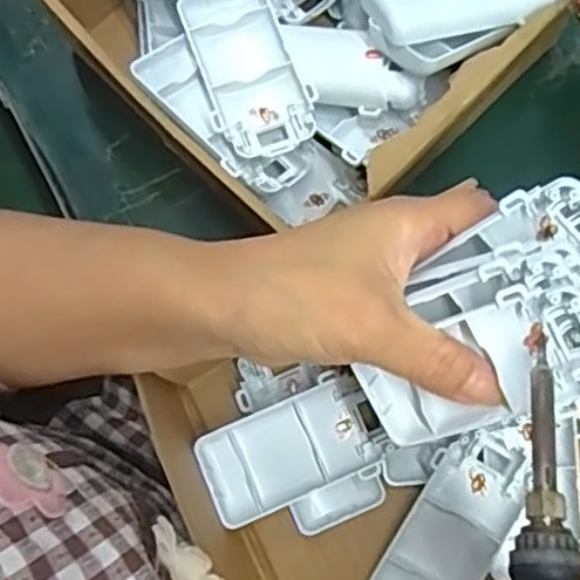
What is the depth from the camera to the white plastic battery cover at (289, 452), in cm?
36.4
